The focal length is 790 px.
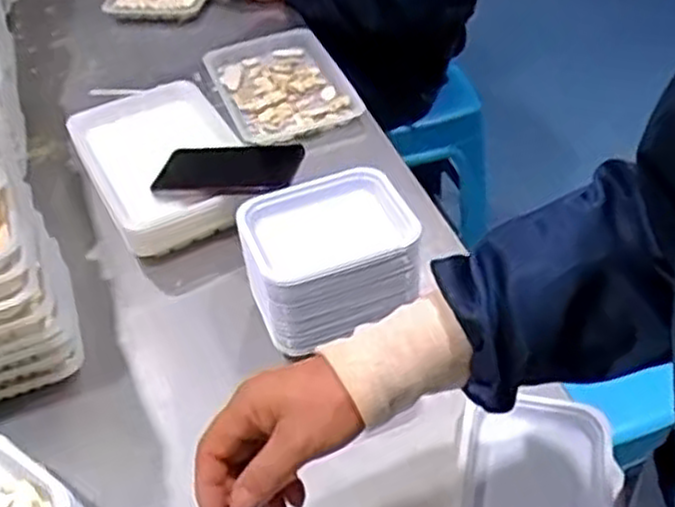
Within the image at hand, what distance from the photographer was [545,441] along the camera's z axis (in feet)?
2.177

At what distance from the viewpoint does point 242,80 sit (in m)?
1.093

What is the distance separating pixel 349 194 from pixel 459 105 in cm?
82.4

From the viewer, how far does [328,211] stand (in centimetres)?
74.6

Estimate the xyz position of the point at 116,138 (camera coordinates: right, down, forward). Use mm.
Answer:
(-271, -141, 964)

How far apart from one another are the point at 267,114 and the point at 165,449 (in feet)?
1.619

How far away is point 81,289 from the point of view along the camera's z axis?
794 millimetres

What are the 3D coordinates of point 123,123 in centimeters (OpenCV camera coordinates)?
(-26.3, -16.0, 96.5)

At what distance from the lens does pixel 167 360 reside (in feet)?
2.489

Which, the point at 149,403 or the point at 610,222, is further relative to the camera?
the point at 149,403

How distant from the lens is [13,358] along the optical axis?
68.6 centimetres

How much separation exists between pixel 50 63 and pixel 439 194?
1.084m

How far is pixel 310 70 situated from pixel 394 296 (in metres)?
0.486

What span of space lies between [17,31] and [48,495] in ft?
2.769

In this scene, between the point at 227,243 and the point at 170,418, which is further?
the point at 227,243

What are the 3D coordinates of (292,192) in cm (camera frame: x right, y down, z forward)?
(-4.3, -5.8, 75.2)

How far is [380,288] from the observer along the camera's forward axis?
71.9cm

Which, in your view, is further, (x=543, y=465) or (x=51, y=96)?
(x=51, y=96)

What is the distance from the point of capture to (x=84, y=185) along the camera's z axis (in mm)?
953

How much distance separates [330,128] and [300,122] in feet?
0.131

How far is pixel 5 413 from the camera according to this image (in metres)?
0.724

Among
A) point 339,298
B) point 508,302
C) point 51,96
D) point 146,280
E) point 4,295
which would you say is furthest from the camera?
point 51,96

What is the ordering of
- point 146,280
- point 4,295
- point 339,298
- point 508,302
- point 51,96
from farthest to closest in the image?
point 51,96 > point 146,280 > point 339,298 > point 4,295 > point 508,302
